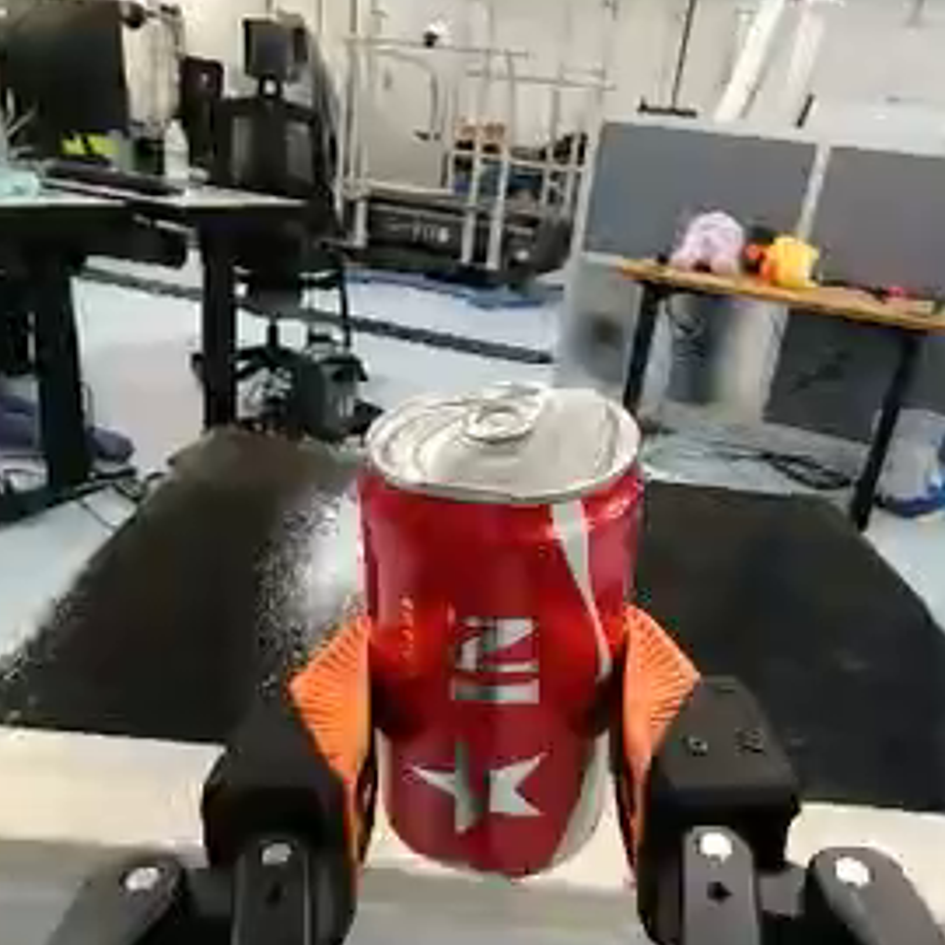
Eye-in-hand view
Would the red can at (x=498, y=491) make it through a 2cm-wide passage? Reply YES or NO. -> NO
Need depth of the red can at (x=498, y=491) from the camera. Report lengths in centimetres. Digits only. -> 15.8
